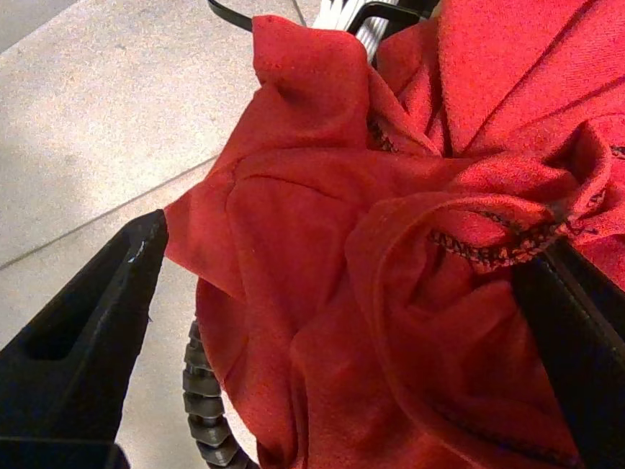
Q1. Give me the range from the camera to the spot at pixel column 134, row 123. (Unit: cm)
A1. 61.6 centimeters

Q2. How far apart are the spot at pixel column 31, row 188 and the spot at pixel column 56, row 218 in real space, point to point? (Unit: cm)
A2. 5.8 centimeters

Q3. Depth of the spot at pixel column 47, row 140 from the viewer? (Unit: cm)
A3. 63.7 centimeters

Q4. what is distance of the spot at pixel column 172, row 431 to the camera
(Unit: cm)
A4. 66.8 centimeters

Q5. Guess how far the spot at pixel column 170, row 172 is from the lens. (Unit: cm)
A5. 61.3 centimeters

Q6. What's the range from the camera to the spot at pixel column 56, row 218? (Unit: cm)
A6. 64.3 centimeters

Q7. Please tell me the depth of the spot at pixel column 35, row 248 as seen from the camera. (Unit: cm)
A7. 65.2 centimeters

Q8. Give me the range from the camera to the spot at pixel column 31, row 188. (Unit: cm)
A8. 64.6 centimeters

